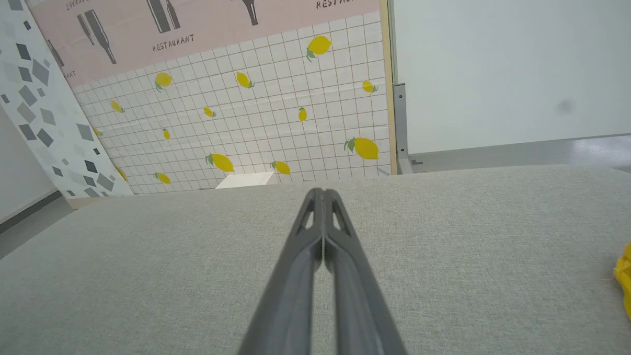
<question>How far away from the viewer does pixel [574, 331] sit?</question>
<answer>The camera is 6.8 inches from pixel [574, 331].</answer>
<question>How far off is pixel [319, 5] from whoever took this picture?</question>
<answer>The camera is 28.5 inches from pixel [319, 5].</answer>
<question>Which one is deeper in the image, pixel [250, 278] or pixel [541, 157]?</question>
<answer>Pixel [541, 157], it's more distant.</answer>
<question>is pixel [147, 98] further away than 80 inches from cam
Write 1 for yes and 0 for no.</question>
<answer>0</answer>
